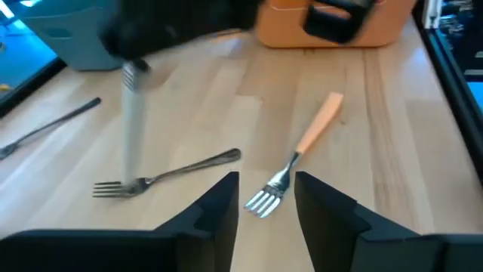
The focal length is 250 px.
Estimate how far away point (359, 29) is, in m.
0.15
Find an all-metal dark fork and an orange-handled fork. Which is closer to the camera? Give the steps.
All-metal dark fork: at (111, 189), depth ≈ 29.7 cm
Orange-handled fork: at (264, 202), depth ≈ 25.4 cm
Comparison: 25.4 < 29.7
Answer: orange-handled fork
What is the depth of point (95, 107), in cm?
42.0
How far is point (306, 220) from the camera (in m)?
0.09
